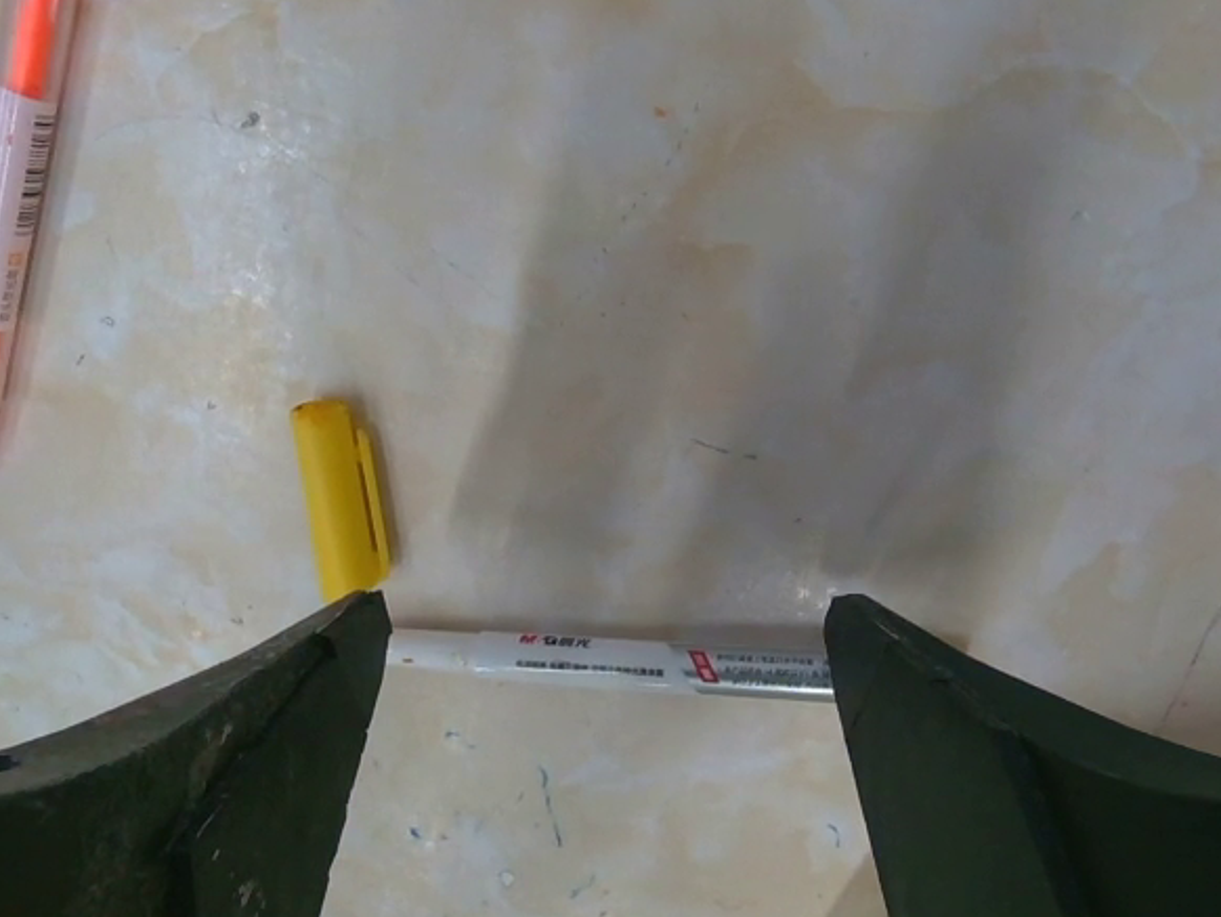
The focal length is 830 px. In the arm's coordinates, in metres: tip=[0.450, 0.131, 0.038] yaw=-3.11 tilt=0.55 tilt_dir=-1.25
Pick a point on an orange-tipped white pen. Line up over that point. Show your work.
Orange-tipped white pen: pixel (7, 129)
Where the gripper would land: (625, 551)
Gap right in the picture ≈ -0.112 m
Gap up in the picture ≈ 0.079 m
Picture right, in the arm's axes = (cos(yaw), sin(yaw)) = (cos(-3.11), sin(-3.11)) = (-1.000, -0.032)
Picture up, in the arm's axes = (-sin(yaw), cos(yaw)) = (0.032, -1.000)
Move = gap right × picture right + gap up × picture up = -0.112 × (-1.000, -0.032) + 0.079 × (0.032, -1.000) = (0.115, -0.075) m
Goal = tip + move = (0.450, 0.131) + (0.115, -0.075) = (0.565, 0.056) m
Distance to move = √(0.115² + (-0.075)²) = 0.137 m
Lined up to begin with (within 0.02 m)? 0.137 ≥ 0.02, so no
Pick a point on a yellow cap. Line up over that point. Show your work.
Yellow cap: pixel (351, 550)
Where the gripper would land: (625, 551)
Gap right in the picture ≈ -0.056 m
Gap up in the picture ≈ -0.001 m
Picture right, in the arm's axes = (cos(yaw), sin(yaw)) = (cos(-3.11), sin(-3.11)) = (-1.000, -0.032)
Picture up, in the arm's axes = (-sin(yaw), cos(yaw)) = (0.032, -1.000)
Move = gap right × picture right + gap up × picture up = -0.056 × (-1.000, -0.032) + (-0.001) × (0.032, -1.000) = (0.056, 0.003) m
Goal = tip + move = (0.450, 0.131) + (0.056, 0.003) = (0.506, 0.134) m
Distance to move = √(0.056² + 0.003²) = 0.056 m
Lined up to begin with (within 0.02 m)? 0.056 ≥ 0.02, so no
